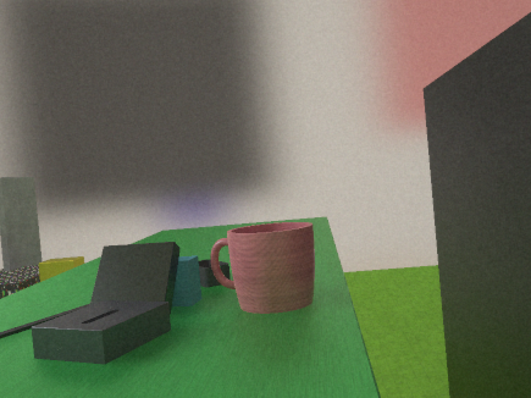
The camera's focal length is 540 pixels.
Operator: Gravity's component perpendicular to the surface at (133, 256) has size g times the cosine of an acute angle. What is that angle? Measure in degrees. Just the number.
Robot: 56
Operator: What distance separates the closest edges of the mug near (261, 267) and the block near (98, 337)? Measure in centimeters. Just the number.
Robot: 8.2
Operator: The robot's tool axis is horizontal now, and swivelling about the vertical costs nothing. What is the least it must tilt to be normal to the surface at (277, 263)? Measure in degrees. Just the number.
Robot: 3
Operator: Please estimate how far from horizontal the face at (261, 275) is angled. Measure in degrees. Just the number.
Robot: 85
